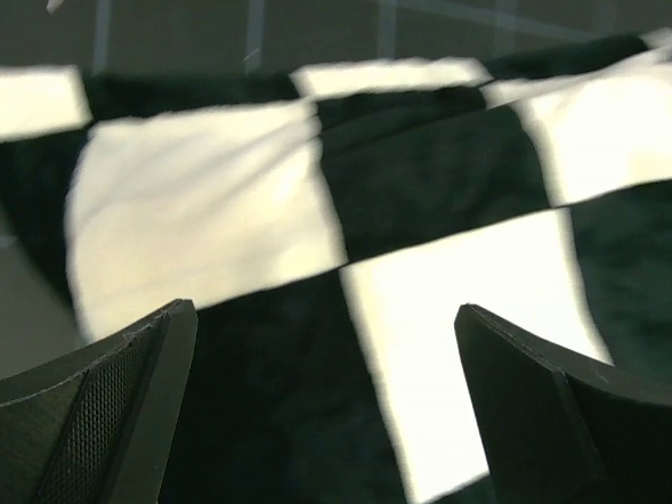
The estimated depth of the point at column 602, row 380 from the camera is 8.1 centimetres.
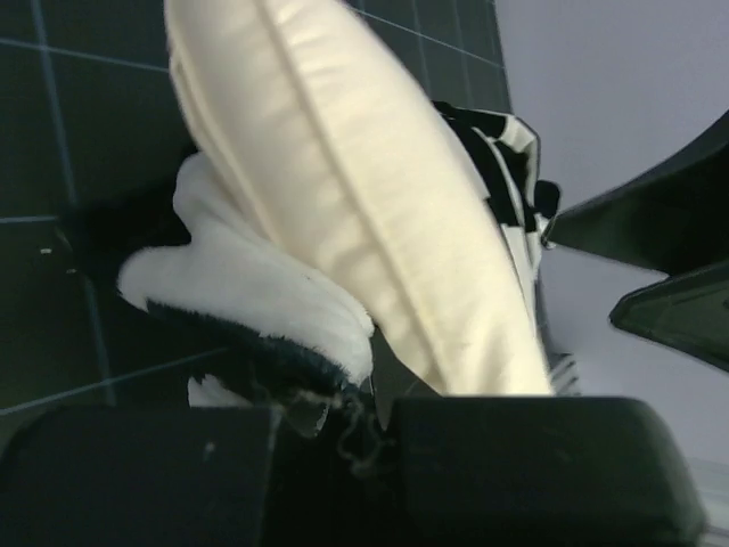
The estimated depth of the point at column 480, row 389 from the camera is 15.1 centimetres.
